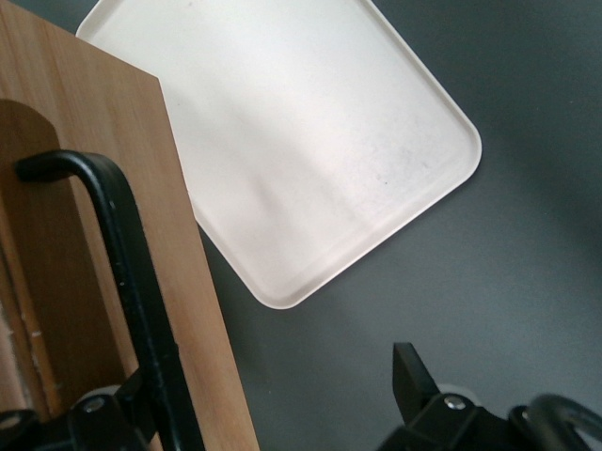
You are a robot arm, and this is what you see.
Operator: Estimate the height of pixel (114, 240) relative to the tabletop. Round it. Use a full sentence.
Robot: Pixel (114, 240) is 27 centimetres above the tabletop.
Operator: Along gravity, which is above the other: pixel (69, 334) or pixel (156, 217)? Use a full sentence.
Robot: The one that's higher is pixel (69, 334).
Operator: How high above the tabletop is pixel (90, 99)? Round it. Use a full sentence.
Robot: Relative to the tabletop, the height of pixel (90, 99) is 22 centimetres.
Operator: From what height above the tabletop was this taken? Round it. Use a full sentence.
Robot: The lens's height over the tabletop is 36 centimetres.
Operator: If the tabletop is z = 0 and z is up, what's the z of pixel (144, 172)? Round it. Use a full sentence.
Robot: Pixel (144, 172) is 20 centimetres above the tabletop.
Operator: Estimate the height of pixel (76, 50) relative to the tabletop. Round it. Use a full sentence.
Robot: Relative to the tabletop, the height of pixel (76, 50) is 22 centimetres.
